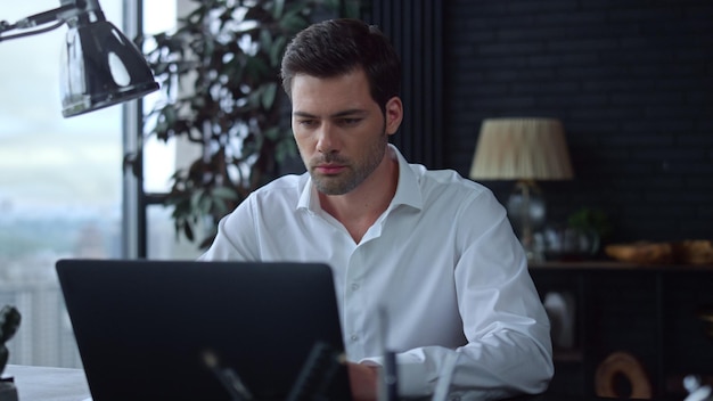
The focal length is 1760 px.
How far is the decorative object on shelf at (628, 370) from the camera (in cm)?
421.3
